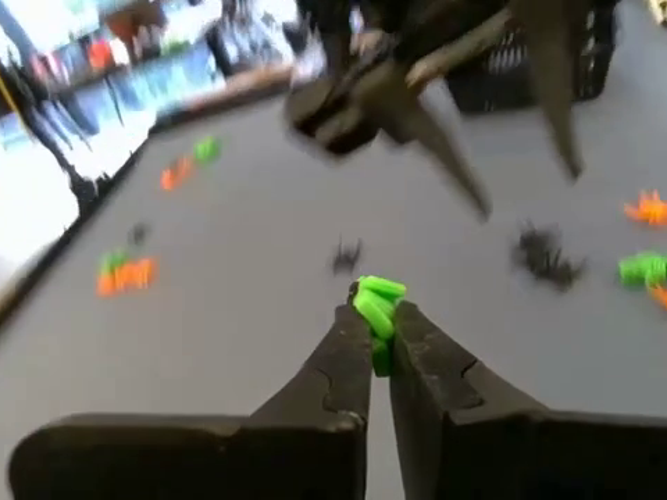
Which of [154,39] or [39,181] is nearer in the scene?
[154,39]

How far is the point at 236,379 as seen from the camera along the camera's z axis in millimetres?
324

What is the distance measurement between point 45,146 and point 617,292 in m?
3.041

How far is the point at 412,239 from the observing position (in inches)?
14.54

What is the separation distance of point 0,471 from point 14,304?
0.246 meters

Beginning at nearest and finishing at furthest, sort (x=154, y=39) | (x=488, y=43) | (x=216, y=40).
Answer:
(x=488, y=43)
(x=154, y=39)
(x=216, y=40)

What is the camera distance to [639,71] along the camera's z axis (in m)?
0.429

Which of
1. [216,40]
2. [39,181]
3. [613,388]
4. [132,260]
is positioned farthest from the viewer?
[39,181]

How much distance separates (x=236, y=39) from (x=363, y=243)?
2.410 m

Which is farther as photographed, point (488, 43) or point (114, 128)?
point (114, 128)

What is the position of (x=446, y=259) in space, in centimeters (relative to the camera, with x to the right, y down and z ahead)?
(8.5, 0.7, 34.1)

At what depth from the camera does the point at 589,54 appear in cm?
38.7

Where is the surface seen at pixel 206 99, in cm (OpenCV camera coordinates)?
(-23.1, -27.3, 80.9)

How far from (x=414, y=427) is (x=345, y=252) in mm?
316

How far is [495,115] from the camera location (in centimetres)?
46.0

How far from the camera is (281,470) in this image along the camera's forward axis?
3.5 centimetres

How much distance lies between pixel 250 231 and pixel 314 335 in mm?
173

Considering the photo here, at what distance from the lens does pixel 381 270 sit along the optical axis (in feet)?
1.167

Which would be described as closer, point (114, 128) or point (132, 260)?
point (132, 260)

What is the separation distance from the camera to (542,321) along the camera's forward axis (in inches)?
10.86

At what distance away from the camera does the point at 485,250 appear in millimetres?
333

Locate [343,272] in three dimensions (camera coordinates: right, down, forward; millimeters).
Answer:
(8, 19, 368)

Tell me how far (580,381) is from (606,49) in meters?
0.291
